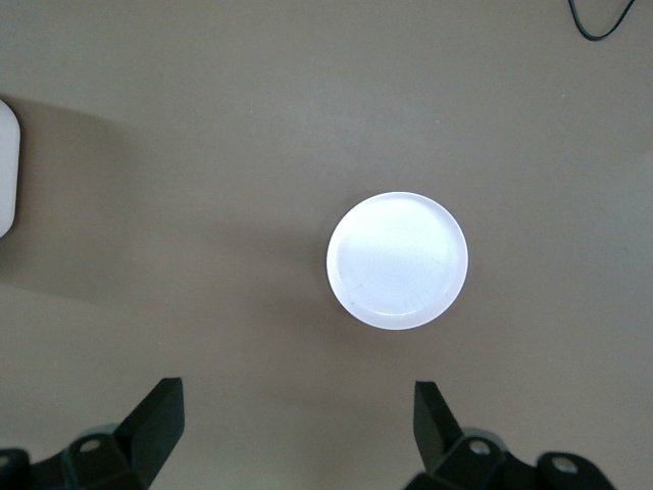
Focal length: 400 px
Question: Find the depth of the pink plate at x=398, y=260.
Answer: 0.528 m.

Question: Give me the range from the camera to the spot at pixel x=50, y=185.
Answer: 0.531 m.

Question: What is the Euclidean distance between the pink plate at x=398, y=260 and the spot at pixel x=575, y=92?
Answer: 0.306 m.

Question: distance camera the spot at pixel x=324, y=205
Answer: 0.523 m.

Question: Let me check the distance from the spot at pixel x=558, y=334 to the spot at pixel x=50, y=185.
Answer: 0.724 m.

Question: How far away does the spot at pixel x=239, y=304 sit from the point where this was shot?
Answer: 0.549 m.

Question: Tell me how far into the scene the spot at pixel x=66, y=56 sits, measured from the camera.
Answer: 0.503 m.

